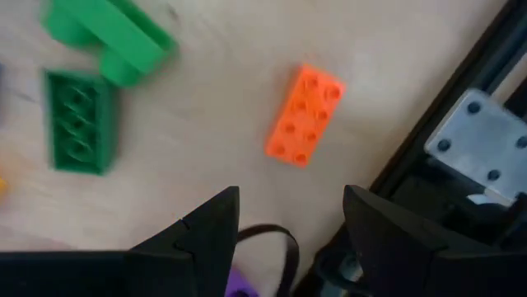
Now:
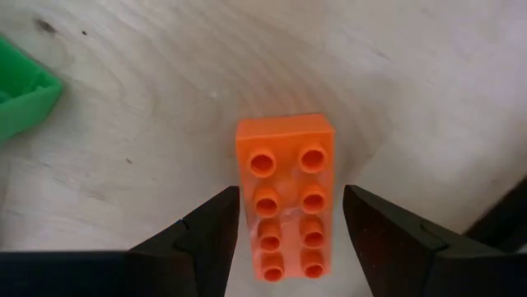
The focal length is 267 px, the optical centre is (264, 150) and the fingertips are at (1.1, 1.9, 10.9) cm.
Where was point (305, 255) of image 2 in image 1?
[301, 145]
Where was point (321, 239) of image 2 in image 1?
[314, 138]
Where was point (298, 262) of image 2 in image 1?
[296, 148]
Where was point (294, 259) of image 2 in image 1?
[295, 145]
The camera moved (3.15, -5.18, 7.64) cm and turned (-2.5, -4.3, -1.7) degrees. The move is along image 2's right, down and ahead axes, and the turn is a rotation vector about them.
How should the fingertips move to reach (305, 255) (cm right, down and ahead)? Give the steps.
Same point in image 1: (301, 145)
Lens distortion: small
With the camera's turn undone = (301, 145) rotated by (2.5, 4.3, 1.7) degrees = (322, 135)
Shift in y = 135 - 255 = -120 px
Pixels from centre = 135 - 150 = -15 px
Depth = (focal length × move down - pixels from centre × move ahead) / shift = (267 × (-5.18) - (-15) × 7.64) / (-120) = (-1383.06 - (-114.6)) / (-120) = -1268.46 / (-120) = 10.6 cm
Right of the camera = (x - centre x) × depth / focal length = (305 - 264) × 10.6 / 267 = 1.6 cm
Down from the camera = (y - centre y) × depth / focal length = (255 - 150) × 10.6 / 267 = 4.2 cm
Offset = (right, down, depth) - fingertips = (1.6, 4.2, 10.6) - (1.1, 1.9, 10.9) = (0.5, 2.3, -0.3) cm
If I closed now, would that point be between the fingertips? no
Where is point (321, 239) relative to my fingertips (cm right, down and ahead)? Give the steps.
Same point in image 1: (314, 138)
Lens distortion: small
With the camera's turn undone = (314, 138) rotated by (2.5, 4.3, 1.7) degrees = (336, 128)
Shift in y = 128 - 239 = -111 px
Pixels from centre = 128 - 150 = -22 px
Depth = (focal length × move down - pixels from centre × move ahead) / shift = (267 × (-5.18) - (-22) × 7.64) / (-111) = (-1383.06 - (-168.08)) / (-111) = -1214.98 / (-111) = 10.9 cm
Right of the camera = (x - centre x) × depth / focal length = (321 - 264) × 10.9 / 267 = 2.3 cm
Down from the camera = (y - centre y) × depth / focal length = (239 - 150) × 10.9 / 267 = 3.6 cm
Offset = (right, down, depth) - fingertips = (2.3, 3.6, 10.9) - (1.1, 1.9, 10.9) = (1.2, 1.7, 0.0) cm
If I closed now, would that point be between the fingertips? maybe
